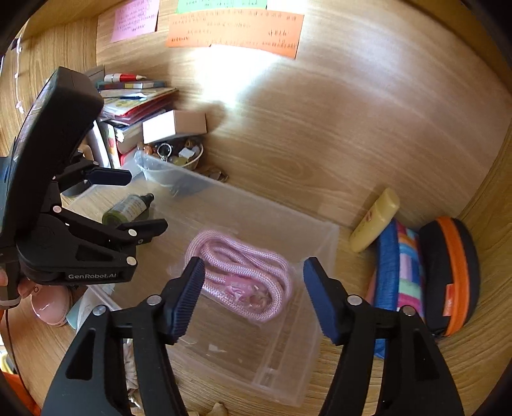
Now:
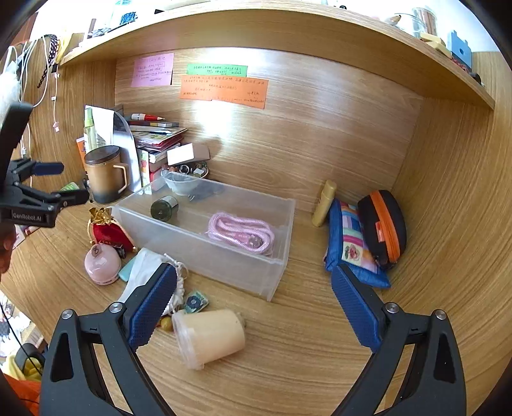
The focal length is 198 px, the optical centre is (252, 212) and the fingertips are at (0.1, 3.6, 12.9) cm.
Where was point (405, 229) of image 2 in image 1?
[477, 300]
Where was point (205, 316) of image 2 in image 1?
out of view
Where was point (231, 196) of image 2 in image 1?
[234, 198]
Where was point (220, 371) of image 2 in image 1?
out of view
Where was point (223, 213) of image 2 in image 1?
[216, 231]
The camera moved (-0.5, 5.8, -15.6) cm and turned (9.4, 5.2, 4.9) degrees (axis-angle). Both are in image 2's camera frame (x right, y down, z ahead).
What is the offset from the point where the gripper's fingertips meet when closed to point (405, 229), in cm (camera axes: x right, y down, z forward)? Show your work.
Same point in image 1: (477, 300)
Lens distortion: too large to triangulate
Estimated depth ≈ 24.3 cm
Right of the camera ≈ 24.0 cm
Down from the camera ≈ 2.8 cm
From the fingertips = (right, down, depth) - fingertips = (24.0, 2.8, 24.3) - (0.1, 3.6, 12.9) = (23.9, -0.8, 11.4) cm
Would closing now pinch that exact spot? no
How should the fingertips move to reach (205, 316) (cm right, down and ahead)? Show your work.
Same point in image 1: out of view, so can't triangulate
Estimated depth ≈ 17.7 cm
Right of the camera ≈ -4.8 cm
Down from the camera ≈ 10.6 cm
From the fingertips = (right, down, depth) - fingertips = (-4.8, 10.6, 17.7) - (0.1, 3.6, 12.9) = (-4.9, 7.0, 4.8) cm
Would closing now pinch that exact spot? no
